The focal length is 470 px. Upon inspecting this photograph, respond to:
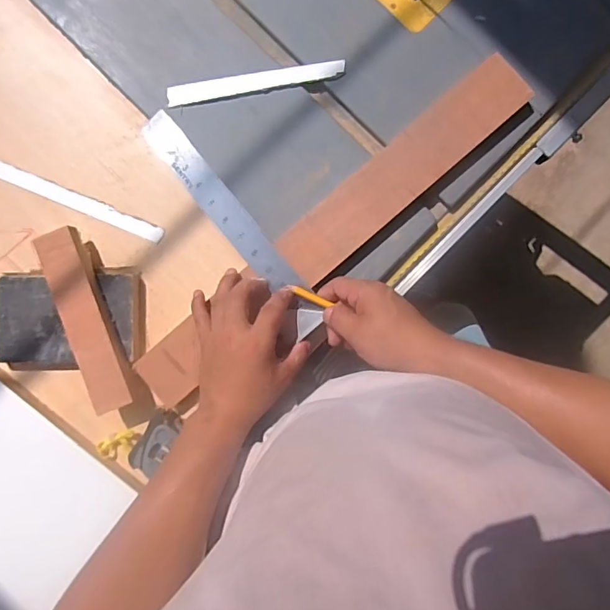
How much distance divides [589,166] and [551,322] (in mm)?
478

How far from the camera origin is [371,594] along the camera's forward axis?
0.736ft

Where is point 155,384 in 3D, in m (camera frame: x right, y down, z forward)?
(-0.167, 0.087, 0.549)

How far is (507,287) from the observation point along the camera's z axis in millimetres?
1358

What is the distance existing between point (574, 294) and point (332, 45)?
1.086 metres

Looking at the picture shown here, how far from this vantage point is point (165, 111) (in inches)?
21.30

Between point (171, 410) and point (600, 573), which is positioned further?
point (171, 410)

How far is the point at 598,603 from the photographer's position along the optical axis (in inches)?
7.57

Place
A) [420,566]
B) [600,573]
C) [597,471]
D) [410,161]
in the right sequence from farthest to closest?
[410,161] > [597,471] > [420,566] > [600,573]

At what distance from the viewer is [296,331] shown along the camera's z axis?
52.5 centimetres

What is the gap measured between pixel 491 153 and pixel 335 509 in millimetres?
442

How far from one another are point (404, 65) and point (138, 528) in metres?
0.544

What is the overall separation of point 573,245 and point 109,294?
1260 mm

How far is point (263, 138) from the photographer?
54.3 cm

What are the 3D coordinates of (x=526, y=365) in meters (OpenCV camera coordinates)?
(0.190, 0.051, 0.406)

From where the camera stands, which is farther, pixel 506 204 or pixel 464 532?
pixel 506 204

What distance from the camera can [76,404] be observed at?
0.581m

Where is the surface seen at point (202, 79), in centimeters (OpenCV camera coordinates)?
(-12.3, -27.1, 54.7)

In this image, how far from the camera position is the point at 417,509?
0.845ft

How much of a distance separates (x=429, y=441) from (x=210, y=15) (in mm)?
530

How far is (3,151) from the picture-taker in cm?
55.4

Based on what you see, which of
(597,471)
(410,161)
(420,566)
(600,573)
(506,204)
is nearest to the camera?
(600,573)

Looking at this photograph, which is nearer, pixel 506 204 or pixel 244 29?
pixel 244 29
